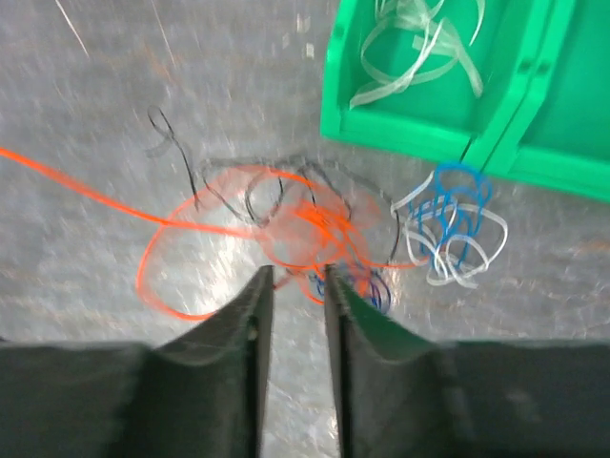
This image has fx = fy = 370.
* **required lateral move for the glossy green plastic bin located at (439, 129):** right
* **TCP to the glossy green plastic bin located at (439, 129) along tool axis:** 132 mm
